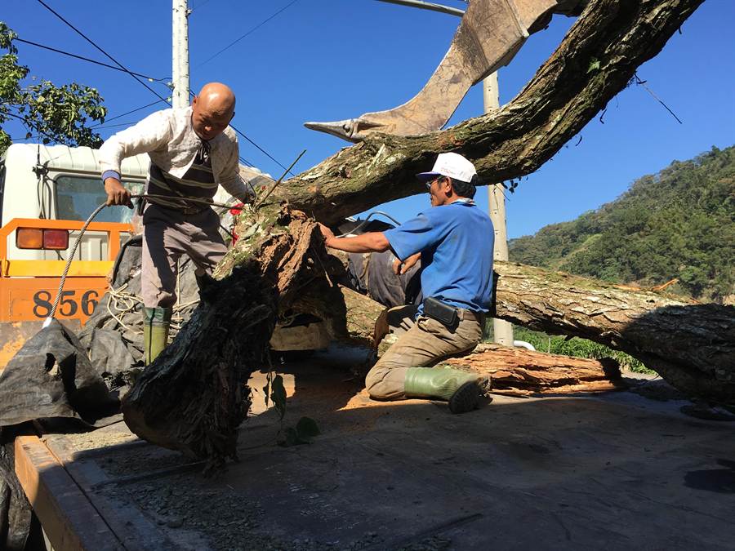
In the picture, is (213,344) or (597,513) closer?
(597,513)

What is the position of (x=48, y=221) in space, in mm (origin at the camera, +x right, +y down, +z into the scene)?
(-2721, -460, 4879)

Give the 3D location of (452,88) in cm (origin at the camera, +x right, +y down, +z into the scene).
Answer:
(64, -140, 429)

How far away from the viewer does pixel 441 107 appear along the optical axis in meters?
4.38

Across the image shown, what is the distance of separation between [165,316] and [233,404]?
1564mm

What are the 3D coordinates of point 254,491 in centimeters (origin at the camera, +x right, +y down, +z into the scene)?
(-43, 82, 218)

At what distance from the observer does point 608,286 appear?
376cm

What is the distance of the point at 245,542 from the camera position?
175 cm

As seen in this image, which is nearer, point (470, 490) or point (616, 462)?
point (470, 490)

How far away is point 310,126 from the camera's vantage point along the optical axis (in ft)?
14.7

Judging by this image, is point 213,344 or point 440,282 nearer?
point 213,344

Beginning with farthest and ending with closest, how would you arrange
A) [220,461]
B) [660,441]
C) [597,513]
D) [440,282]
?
[440,282] → [660,441] → [220,461] → [597,513]

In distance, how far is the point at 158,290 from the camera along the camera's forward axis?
3.82 meters

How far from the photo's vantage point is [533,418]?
3.29 meters

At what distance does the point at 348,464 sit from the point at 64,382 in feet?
6.02

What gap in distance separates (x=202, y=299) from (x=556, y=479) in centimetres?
172

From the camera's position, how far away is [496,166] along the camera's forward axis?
4141mm

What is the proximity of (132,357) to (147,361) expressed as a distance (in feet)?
2.54

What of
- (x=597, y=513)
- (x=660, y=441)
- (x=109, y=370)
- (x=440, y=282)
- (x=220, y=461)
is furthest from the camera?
(x=109, y=370)

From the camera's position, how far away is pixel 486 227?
3.62m

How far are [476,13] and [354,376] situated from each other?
9.28 ft

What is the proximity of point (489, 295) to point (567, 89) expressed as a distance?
1416mm

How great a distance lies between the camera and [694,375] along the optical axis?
316 centimetres
